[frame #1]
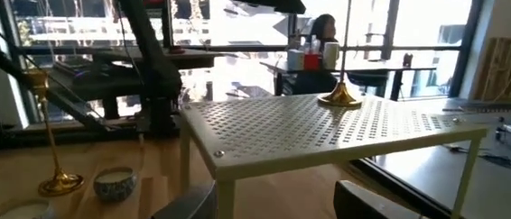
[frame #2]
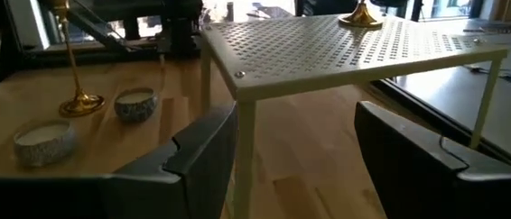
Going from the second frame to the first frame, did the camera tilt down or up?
up
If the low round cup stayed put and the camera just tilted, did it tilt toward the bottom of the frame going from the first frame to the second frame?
yes
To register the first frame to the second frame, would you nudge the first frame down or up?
up
